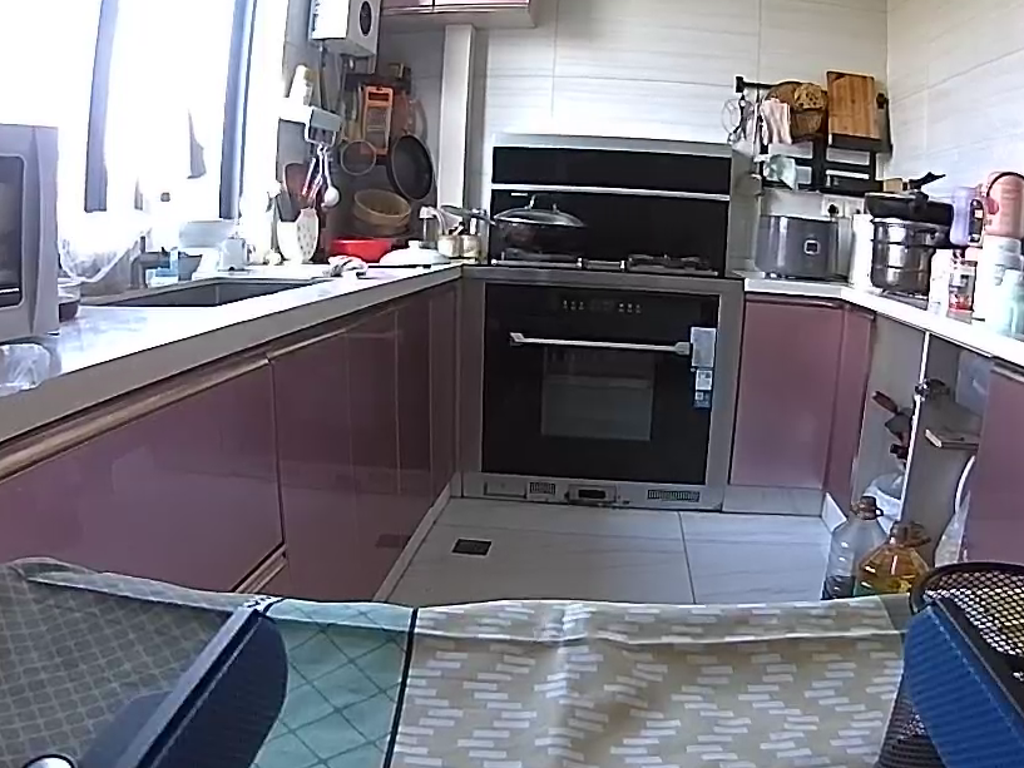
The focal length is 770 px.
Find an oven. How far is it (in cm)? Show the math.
Location: (606, 375)
Edge pixels: (467, 380), (735, 394)
Apparent span = √((735 − 467)² + (394 − 380)²) = 268 px
True span ≈ 85.7 cm
Distance = focal length × true span / apparent span = 770 × 85.7 / 268 = 246.2 cm
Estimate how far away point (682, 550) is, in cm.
223.4
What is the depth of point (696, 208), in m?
2.727
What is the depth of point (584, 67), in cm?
276.2
